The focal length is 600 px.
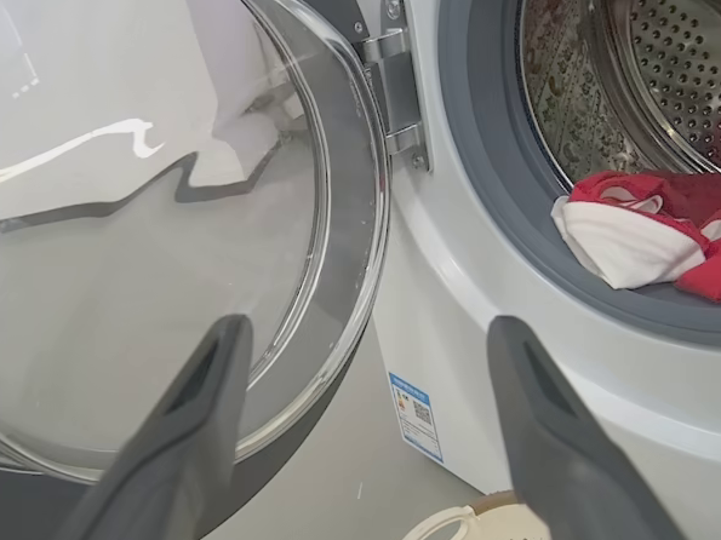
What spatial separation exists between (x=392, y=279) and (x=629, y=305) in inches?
8.86

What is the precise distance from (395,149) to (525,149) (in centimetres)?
9.9

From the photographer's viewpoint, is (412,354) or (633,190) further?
(412,354)

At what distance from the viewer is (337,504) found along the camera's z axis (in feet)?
2.22

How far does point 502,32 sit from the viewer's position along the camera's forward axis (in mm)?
408

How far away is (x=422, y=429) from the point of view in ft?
2.20

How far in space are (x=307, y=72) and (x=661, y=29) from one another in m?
0.42

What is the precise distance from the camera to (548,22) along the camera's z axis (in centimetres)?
55.8

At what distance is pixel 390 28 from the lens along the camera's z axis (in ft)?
1.37

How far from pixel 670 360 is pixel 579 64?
35.3 cm

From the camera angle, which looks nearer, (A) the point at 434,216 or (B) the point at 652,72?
(A) the point at 434,216

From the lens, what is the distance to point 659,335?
383 mm

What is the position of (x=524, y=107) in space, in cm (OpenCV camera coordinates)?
(12.4, -12.5, 45.0)

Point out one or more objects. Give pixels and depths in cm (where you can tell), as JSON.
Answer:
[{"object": "washer", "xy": [365, 326]}, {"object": "door hinge", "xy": [396, 86], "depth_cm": 43.9}, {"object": "blue label sticker", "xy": [413, 413], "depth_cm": 66.3}]

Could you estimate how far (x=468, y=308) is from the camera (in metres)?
0.49

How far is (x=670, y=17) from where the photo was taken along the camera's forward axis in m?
0.59

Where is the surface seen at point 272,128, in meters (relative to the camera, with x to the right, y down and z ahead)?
(-0.060, -0.094, 0.391)
